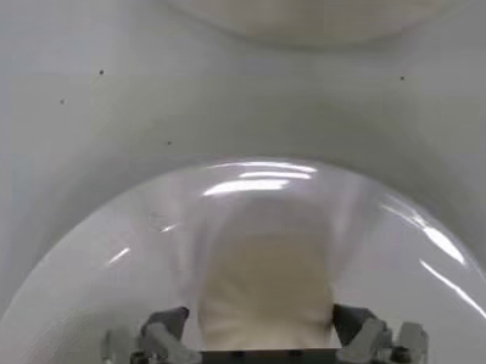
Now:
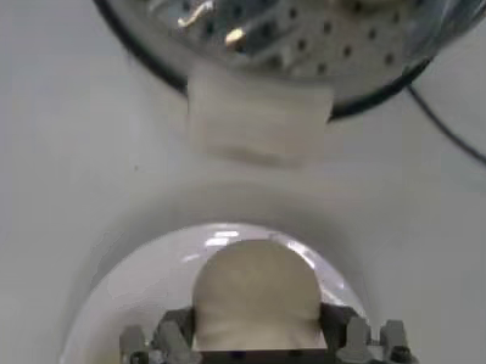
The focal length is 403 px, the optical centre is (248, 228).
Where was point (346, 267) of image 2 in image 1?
[458, 227]
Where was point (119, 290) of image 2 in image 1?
[73, 276]
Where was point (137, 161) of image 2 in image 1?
[99, 57]
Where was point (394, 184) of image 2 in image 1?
out of view
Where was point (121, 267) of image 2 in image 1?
[72, 236]
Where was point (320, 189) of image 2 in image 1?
[412, 96]
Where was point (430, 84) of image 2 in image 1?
out of view
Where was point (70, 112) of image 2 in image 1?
out of view
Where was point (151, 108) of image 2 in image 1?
out of view
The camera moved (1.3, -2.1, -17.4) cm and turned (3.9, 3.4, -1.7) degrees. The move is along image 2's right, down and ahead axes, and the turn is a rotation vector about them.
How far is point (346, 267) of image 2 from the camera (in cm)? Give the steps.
In image 1: (458, 227)
Lens distortion: small
Corrected for the turn = (458, 227) rotated by (-3.9, -3.4, 1.7) degrees = (429, 260)
Shift in x = 429 - 346 = 83 px
Pixels from centre = 429 - 248 = 181 px
Depth = (focal length × move right - pixels from centre × move ahead) / shift = (403 × 1.3 - 181 × (-17.4)) / 83 = (523.9 - (-3149.4)) / 83 = 3673.3 / 83 = 44.3 cm
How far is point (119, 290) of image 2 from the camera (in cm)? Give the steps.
In image 1: (73, 276)
Lens distortion: small
Corrected for the turn = (73, 276) rotated by (-3.9, -3.4, 1.7) degrees = (40, 300)
Shift in x = 40 - 119 = -79 px
Pixels from centre = 40 - 248 = -208 px
Depth = (focal length × move right - pixels from centre × move ahead) / shift = (403 × 1.3 - (-208) × (-17.4)) / (-79) = (523.9 - 3619.2) / (-79) = -3095.3 / (-79) = 39.2 cm
